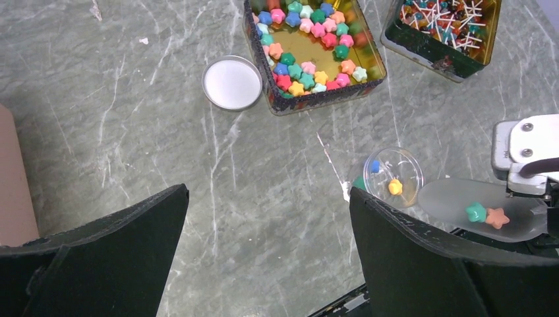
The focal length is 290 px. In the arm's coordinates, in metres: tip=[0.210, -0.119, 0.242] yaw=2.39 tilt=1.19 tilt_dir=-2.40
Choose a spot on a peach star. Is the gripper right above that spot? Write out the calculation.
Peach star: at (496, 219)
Spot straight below the gripper: (236, 225)
Gap right in the picture ≈ 0.263 m
Gap up in the picture ≈ 0.004 m
Picture right, in the arm's axes = (cos(yaw), sin(yaw)) = (cos(2.39), sin(2.39)) = (-0.731, 0.683)
Picture up, in the arm's axes = (-sin(yaw), cos(yaw)) = (-0.683, -0.731)
Move = gap right * picture right + gap up * picture up = 0.263 * (-0.731, 0.683) + 0.004 * (-0.683, -0.731) = (-0.195, 0.177) m
Goal = tip + move = (0.210, -0.119) + (-0.195, 0.177) = (0.015, 0.058) m
Distance to move = sqrt((-0.195)^2 + 0.177^2) = 0.263 m
Lined up (within 0.02 m)? 0.263 >= 0.02, so no
